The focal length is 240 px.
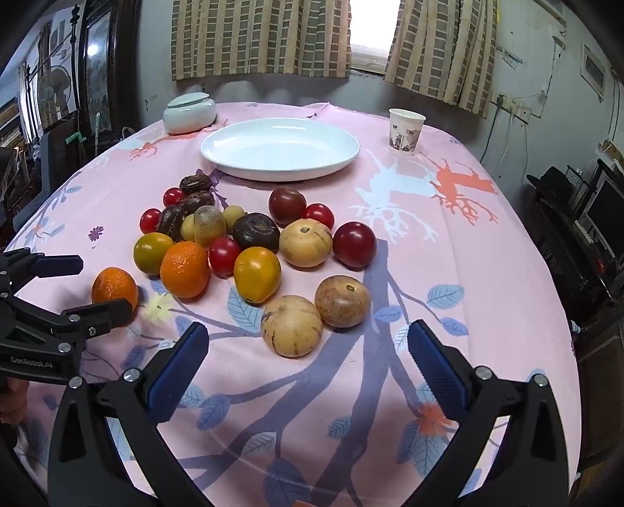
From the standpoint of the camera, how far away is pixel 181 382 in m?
0.074

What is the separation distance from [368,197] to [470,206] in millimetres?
161

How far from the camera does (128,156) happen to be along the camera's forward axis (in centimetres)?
37.1

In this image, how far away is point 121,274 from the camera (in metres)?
0.152

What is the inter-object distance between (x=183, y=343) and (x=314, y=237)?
13.6 centimetres

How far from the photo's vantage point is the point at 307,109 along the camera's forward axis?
58.7 cm

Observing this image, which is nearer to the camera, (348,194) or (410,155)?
(348,194)

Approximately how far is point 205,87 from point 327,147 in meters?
1.090

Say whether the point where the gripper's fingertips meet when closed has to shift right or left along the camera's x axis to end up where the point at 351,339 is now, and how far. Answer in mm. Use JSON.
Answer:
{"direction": "right", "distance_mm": 30}

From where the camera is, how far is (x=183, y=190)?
26.1 centimetres

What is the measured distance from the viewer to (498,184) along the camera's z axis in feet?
3.090

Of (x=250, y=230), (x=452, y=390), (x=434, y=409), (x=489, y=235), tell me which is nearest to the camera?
(x=452, y=390)

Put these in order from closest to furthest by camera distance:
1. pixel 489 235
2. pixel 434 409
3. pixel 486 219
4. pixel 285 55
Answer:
1. pixel 434 409
2. pixel 489 235
3. pixel 486 219
4. pixel 285 55

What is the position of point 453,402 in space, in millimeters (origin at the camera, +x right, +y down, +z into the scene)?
(51, 52, 61)

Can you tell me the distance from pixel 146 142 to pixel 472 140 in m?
1.279

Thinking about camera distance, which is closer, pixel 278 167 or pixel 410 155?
pixel 278 167

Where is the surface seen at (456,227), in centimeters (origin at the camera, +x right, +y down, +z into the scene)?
(18.5, -3.4, 25.8)

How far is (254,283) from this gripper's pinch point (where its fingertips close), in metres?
0.058

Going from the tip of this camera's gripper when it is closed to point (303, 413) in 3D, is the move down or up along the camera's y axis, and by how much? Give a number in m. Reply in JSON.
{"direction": "down", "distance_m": 0.063}

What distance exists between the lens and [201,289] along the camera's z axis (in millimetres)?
175

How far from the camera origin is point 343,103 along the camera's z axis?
93.8 cm

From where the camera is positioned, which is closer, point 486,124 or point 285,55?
point 285,55

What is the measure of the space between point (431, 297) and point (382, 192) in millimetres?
170

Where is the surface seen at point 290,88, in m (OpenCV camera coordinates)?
(-0.086, -0.783, 0.933)

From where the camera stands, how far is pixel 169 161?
0.348 m

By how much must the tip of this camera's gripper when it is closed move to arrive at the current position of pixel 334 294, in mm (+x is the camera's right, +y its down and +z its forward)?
(16, -10, 30)

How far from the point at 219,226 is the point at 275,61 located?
1.006 metres
